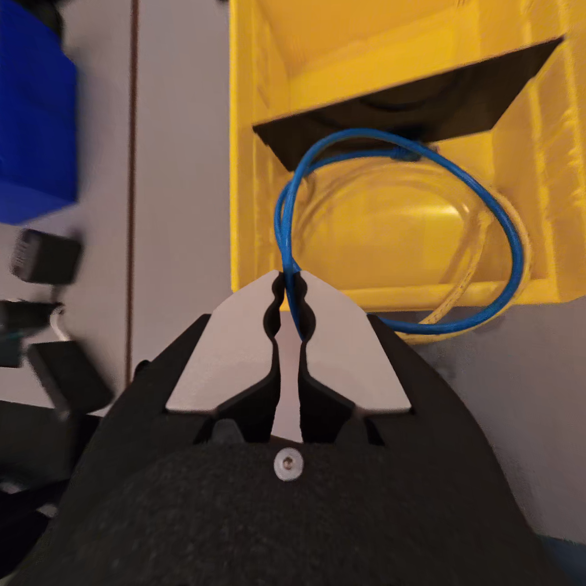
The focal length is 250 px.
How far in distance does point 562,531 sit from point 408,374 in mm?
253

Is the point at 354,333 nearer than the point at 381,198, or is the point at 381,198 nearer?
the point at 354,333

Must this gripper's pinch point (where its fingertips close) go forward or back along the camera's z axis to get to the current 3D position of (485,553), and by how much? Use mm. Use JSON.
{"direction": "back", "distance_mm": 104}

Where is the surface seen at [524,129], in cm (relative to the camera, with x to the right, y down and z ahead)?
(16.4, -11.5, 17.4)

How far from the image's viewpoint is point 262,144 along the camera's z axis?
215 mm

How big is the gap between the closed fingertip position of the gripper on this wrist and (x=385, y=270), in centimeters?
13.0

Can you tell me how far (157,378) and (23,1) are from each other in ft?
3.33

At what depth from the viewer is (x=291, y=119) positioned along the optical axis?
191 millimetres

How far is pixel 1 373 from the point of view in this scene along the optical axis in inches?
18.55

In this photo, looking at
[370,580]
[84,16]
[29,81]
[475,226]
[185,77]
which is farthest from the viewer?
[84,16]

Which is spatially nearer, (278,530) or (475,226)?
(278,530)

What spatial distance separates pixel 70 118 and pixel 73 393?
455 mm

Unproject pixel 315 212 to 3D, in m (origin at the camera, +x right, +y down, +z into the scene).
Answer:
(0.024, -0.085, 0.261)

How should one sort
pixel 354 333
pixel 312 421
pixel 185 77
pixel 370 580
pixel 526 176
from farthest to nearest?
pixel 185 77, pixel 312 421, pixel 526 176, pixel 354 333, pixel 370 580

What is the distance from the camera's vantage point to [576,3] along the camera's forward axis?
0.435 ft

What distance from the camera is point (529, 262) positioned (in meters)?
0.16

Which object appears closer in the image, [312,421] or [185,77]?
[312,421]

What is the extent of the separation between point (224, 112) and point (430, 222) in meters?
0.29

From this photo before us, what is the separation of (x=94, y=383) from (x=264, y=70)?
446 mm

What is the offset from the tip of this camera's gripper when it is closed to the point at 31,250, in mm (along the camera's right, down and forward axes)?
(-382, -53, 218)

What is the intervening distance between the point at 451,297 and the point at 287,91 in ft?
0.91

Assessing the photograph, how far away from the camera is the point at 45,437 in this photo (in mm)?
651

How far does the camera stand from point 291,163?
25.2 centimetres

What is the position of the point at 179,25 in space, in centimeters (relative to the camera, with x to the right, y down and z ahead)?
(-16.3, -38.2, 35.1)

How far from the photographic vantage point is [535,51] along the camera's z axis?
145mm

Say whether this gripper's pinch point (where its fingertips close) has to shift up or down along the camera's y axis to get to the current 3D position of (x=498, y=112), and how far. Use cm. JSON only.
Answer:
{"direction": "up", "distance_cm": 13.1}

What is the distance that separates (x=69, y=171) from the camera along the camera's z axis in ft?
1.37
